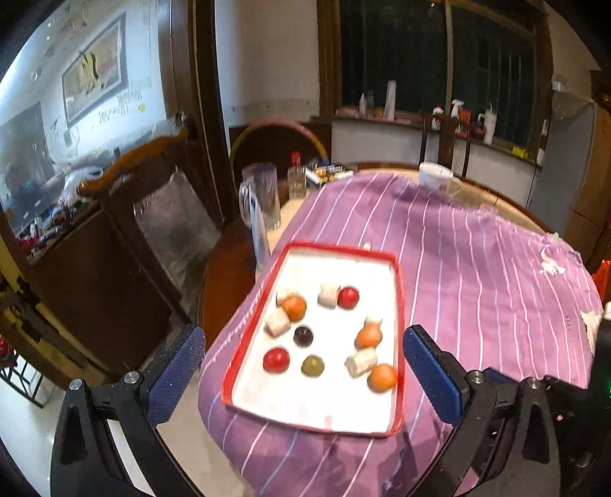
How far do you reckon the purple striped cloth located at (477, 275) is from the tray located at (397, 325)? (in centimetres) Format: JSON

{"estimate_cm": 24}

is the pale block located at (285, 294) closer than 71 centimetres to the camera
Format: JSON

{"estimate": true}

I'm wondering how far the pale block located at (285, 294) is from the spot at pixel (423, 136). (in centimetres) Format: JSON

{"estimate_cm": 147}

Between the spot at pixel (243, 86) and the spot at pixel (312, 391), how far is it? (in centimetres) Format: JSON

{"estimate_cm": 190}

